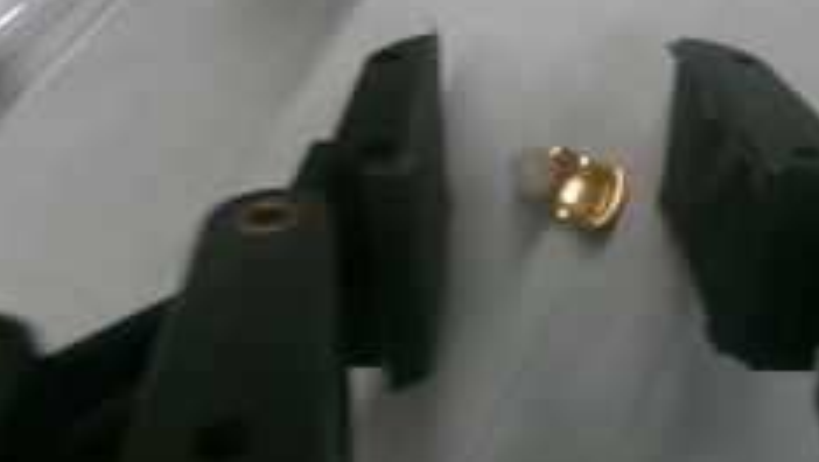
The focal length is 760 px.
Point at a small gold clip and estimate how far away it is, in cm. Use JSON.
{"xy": [565, 183], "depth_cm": 10.6}
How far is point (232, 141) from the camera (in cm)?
10.8
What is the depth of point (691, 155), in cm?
9.0
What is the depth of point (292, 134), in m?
0.109
